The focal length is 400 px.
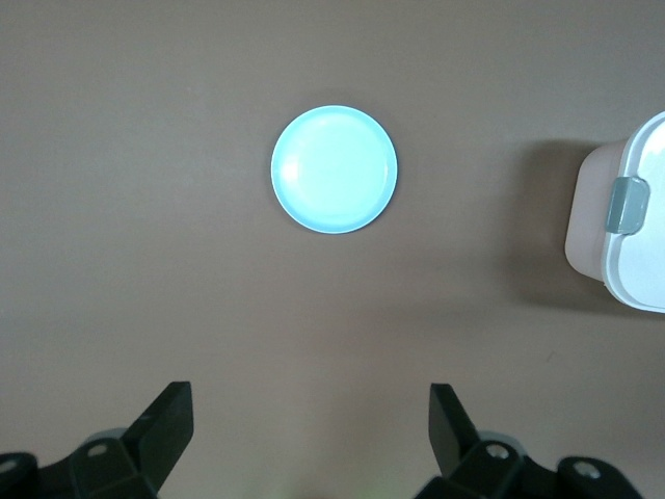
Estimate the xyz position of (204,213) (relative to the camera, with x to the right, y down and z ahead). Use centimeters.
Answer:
(-20.3, -6.2, 61.9)

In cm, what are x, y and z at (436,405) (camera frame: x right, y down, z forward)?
(3.5, 5.3, 13.9)

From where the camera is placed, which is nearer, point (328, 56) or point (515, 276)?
point (328, 56)

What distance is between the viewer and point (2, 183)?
2.016 ft

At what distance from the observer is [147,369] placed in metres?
0.653

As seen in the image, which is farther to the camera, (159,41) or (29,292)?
(29,292)

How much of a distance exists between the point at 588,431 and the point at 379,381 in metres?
0.361

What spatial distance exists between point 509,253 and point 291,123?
386 millimetres

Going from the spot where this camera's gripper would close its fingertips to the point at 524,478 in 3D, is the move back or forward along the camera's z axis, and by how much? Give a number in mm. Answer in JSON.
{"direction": "back", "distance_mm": 65}

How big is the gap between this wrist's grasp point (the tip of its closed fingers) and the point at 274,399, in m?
0.532

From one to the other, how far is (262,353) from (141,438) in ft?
1.798

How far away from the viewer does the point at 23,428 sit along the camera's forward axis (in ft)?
2.189

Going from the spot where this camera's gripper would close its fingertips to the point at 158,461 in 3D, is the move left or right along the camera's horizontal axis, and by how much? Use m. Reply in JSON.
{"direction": "left", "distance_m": 0.044}

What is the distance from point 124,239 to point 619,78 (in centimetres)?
78.8

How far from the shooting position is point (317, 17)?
1.907ft

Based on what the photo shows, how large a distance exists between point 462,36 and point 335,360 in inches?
20.74

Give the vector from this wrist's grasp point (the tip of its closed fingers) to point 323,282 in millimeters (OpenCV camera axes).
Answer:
(-9, -18, 468)

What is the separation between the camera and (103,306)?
63.9 centimetres

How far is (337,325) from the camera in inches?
25.26

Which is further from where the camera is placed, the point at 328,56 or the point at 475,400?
the point at 475,400

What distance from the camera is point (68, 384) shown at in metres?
0.657

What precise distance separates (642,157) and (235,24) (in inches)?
22.04

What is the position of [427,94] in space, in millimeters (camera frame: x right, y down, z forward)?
(136, -237, 595)

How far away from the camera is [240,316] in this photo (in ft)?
2.101

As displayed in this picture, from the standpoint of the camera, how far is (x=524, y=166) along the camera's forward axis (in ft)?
1.995
